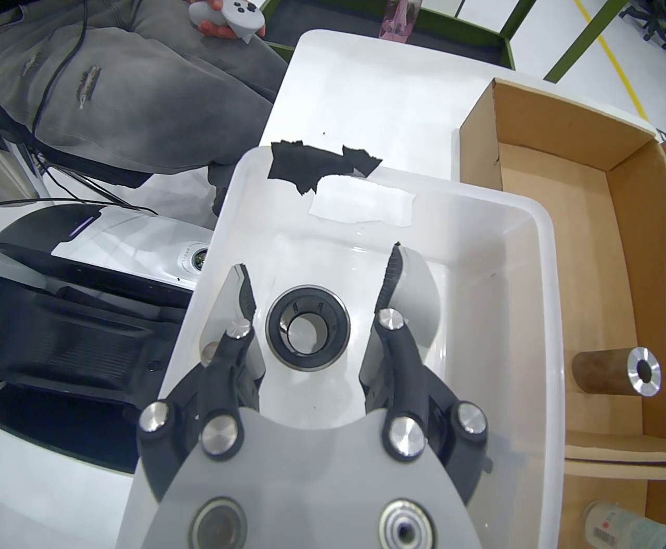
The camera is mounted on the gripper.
[request] Tell me which of the white label located at column 362, row 208 and the point at column 315, row 131 is more distant from the lens.
[reply] The point at column 315, row 131
[request] Camera distance of the white bin located at column 520, row 290?
[reply] Approximately 0.152 m
[request] In this image, is the point at column 542, row 271 over 0.2 m away from the camera?
[reply] No
[request] The point at column 102, row 406 — depth?
[reply] Approximately 0.455 m
[request] Can you estimate how far the point at column 315, row 131 is from the white label located at column 362, row 208?
[reply] Approximately 0.157 m
[request] Compare the depth of the point at column 215, row 43 and the point at column 329, row 88; which is closer to the camera?
[reply] The point at column 329, row 88
[request] What depth does the camera see the point at column 154, row 23 at?
[reply] Approximately 0.376 m
[request] Estimate the true distance between the white bin located at column 520, row 290 and the point at column 542, row 271.
[reply] Approximately 0.018 m
